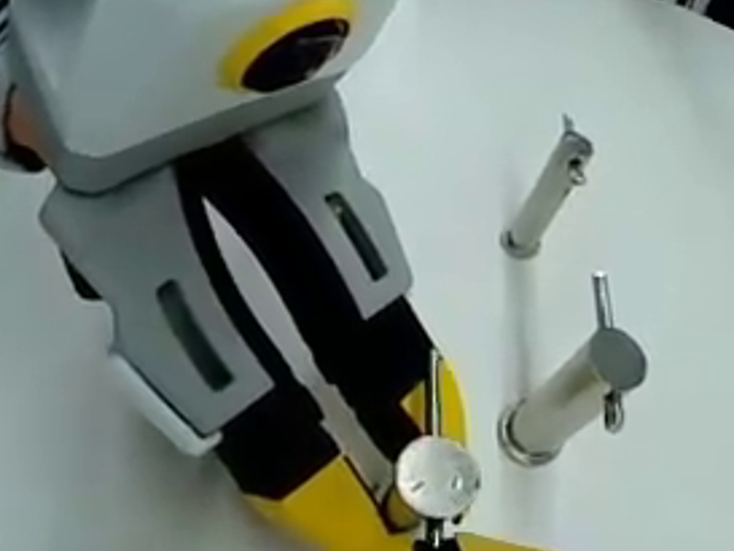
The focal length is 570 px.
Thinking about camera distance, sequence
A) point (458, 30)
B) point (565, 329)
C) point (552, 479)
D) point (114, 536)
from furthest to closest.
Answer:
point (458, 30) → point (565, 329) → point (552, 479) → point (114, 536)

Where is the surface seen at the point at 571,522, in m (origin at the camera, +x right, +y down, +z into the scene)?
(0.072, 0.088, 0.179)

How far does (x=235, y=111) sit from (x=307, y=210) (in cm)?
3.6

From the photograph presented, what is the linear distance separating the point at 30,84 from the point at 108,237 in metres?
0.037

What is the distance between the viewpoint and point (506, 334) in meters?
0.221

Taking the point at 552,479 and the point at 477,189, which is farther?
the point at 477,189

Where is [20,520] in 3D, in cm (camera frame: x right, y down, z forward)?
(-11.6, 8.0, 15.1)

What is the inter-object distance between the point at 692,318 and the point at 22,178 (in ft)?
1.065

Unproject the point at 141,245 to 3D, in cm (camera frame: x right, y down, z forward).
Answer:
(-4.9, -0.7, 11.7)

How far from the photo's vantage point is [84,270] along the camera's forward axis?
111 mm

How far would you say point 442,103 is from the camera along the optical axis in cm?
29.9

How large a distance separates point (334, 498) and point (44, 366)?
125mm

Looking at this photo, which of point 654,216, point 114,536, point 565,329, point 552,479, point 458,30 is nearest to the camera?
point 114,536

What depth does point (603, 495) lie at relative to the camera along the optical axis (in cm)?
18.6

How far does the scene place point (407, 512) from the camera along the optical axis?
0.124 meters

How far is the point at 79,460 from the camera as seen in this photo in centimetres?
16.7

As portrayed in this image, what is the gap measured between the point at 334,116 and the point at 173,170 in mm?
50

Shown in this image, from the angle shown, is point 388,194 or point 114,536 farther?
point 388,194

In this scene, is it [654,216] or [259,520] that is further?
[654,216]

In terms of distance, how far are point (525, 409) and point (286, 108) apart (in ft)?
0.403

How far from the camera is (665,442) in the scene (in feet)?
0.664

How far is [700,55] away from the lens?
0.418 m

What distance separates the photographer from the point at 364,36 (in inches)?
4.25
